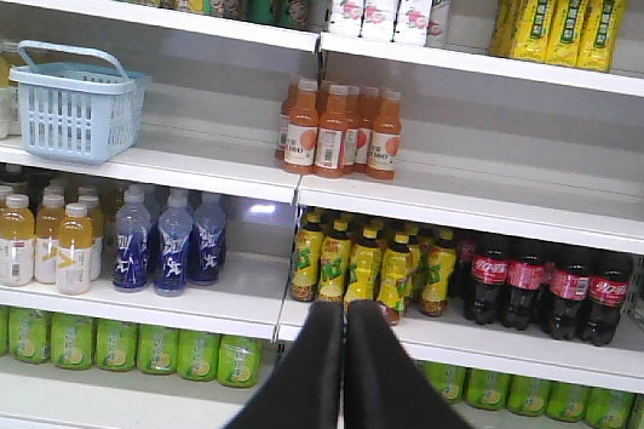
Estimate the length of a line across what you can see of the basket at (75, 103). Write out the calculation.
Actual span ≈ 23.5 cm
Edges: (18, 96), (141, 113)
Span in the image = √((141 - 18)² + (113 - 96)²) = 124 px
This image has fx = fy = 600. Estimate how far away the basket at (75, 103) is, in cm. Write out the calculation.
Distance from the camera = focal length × actual span / span in the image = 600 × 23.5 / 124 = 113.7 cm
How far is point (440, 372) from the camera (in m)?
1.425
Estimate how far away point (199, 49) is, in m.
1.436
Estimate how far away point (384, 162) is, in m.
1.330
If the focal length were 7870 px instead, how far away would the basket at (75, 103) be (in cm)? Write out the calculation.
Distance from the camera = focal length × actual span / span in the image = 7870 × 23.5 / 124 = 1491.5 cm
